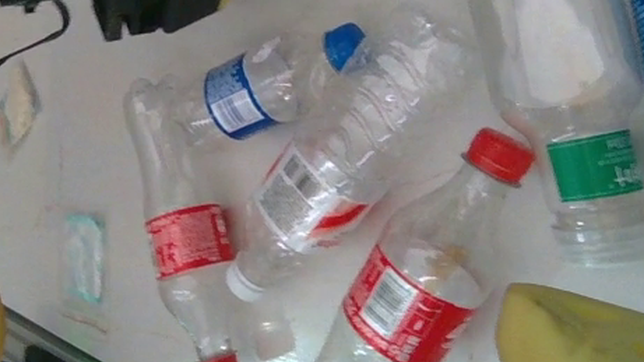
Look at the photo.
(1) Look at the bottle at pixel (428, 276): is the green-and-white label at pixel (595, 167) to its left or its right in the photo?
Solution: right
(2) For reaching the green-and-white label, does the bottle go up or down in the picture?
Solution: up
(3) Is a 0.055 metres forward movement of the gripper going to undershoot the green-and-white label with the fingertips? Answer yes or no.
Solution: yes
